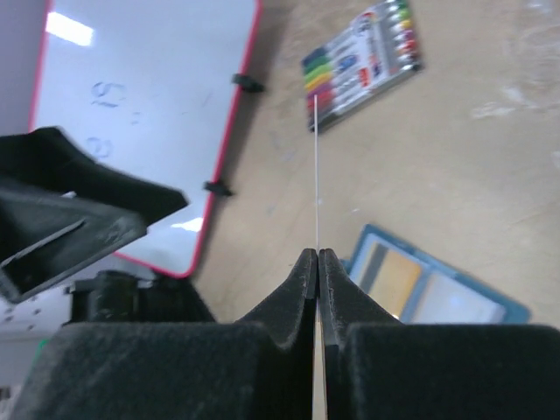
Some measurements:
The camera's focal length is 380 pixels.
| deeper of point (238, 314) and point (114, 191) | point (238, 314) |
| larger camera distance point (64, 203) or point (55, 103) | point (55, 103) |
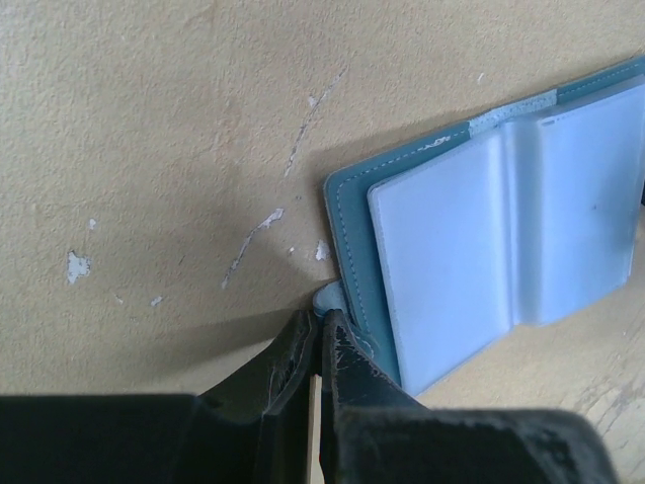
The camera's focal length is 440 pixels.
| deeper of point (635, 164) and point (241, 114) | point (635, 164) |
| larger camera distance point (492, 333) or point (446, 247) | point (492, 333) |
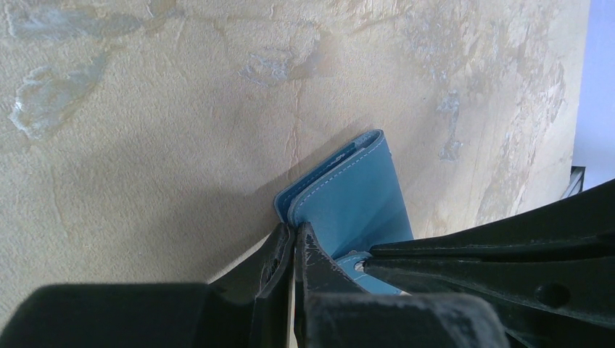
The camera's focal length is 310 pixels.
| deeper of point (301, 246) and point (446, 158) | point (446, 158) |
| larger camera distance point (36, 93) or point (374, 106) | point (374, 106) |
